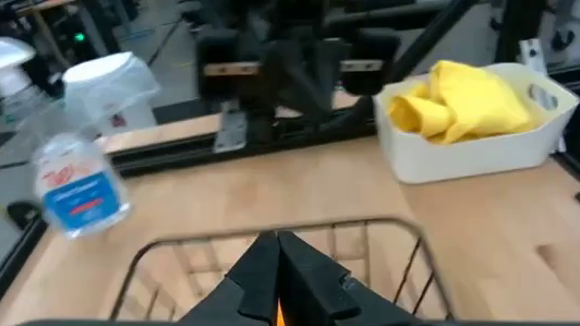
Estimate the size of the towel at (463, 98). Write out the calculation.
Physical size ≈ 14.7 cm
Opposite edges: (388, 111), (513, 91)
Size in pixels = √((513 - 388)² + (111 - 91)²) = 127 px
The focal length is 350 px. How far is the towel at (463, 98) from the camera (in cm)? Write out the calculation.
Distance from the camera = focal length · physical size / size in pixels = 350 · 14.7 / 127 = 40.5 cm
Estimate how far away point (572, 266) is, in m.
0.329
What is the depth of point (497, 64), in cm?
47.9
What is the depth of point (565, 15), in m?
2.440
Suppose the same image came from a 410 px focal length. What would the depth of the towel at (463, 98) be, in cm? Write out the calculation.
Distance from the camera = focal length · physical size / size in pixels = 410 · 14.7 / 127 = 47.5 cm
